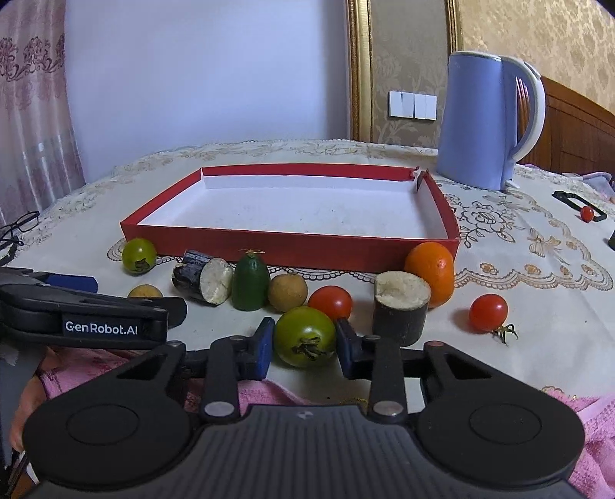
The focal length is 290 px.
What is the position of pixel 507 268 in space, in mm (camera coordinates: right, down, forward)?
(183, 11, 214)

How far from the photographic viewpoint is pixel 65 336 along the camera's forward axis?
83 mm

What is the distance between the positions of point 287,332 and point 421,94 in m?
0.95

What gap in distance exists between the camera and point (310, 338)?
13.8cm

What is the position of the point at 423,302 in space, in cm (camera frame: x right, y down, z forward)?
(6.4, 2.5, 14.6)

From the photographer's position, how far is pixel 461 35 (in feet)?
2.12

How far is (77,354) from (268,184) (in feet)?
1.04

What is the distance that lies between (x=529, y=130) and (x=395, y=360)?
1.418 ft

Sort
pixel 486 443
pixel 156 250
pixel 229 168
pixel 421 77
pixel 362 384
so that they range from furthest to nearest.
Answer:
pixel 421 77 → pixel 229 168 → pixel 156 250 → pixel 362 384 → pixel 486 443

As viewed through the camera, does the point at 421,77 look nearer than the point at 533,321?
No

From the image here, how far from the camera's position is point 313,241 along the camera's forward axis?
0.689 feet

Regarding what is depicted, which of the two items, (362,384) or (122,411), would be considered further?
(362,384)

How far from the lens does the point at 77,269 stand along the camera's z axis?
242mm

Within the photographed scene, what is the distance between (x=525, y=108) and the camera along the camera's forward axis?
2.332 ft

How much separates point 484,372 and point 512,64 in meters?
0.46

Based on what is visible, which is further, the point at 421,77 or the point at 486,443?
the point at 421,77

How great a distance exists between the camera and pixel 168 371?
6.9 cm

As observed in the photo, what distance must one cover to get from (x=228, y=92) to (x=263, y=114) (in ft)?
0.52

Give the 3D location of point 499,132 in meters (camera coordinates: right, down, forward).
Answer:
(0.300, -0.193, 0.340)

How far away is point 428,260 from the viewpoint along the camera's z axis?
0.549 ft

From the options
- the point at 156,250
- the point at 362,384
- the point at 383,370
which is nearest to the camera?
the point at 383,370

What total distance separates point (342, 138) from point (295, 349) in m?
0.97

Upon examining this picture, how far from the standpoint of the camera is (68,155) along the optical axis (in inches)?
35.83
